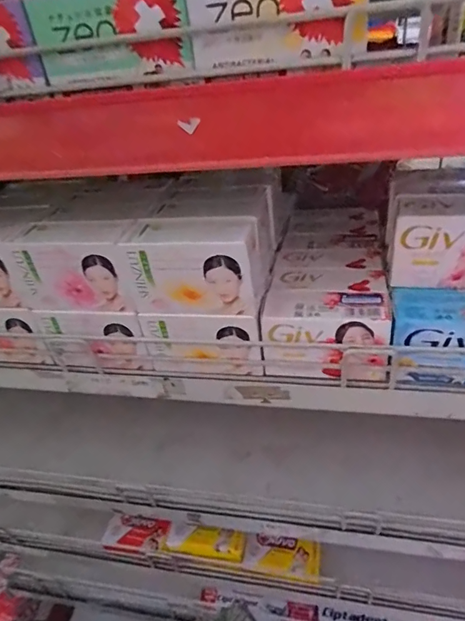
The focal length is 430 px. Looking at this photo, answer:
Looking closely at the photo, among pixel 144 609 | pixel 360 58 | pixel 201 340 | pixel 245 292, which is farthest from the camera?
pixel 144 609

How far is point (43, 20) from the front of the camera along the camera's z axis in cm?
23.3

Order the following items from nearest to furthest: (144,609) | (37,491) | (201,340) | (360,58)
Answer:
(360,58), (201,340), (37,491), (144,609)

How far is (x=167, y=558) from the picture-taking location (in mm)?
549

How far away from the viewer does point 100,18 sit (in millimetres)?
231

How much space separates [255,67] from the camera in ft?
0.76

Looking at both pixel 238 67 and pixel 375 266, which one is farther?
pixel 375 266

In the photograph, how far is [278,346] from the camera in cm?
32.8

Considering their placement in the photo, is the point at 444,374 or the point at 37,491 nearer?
the point at 444,374

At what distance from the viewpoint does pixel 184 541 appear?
54.0 centimetres

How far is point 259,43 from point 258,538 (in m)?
0.55

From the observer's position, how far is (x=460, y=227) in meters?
0.29

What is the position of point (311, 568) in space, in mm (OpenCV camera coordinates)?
(95, 309, 520)

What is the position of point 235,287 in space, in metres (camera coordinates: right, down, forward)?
(0.002, -0.016, 0.301)

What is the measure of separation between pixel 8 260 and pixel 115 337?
0.10 metres

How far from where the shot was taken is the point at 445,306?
30.3cm

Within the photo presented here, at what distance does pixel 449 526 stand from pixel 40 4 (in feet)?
1.66

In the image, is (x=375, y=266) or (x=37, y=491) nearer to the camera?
(x=375, y=266)

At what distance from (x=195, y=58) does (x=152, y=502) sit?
0.44 metres

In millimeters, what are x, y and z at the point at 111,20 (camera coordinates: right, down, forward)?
(-64, -154, 231)

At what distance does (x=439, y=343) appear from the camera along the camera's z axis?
0.983 feet

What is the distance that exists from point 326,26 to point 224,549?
0.54m

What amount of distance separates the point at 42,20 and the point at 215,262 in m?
0.16
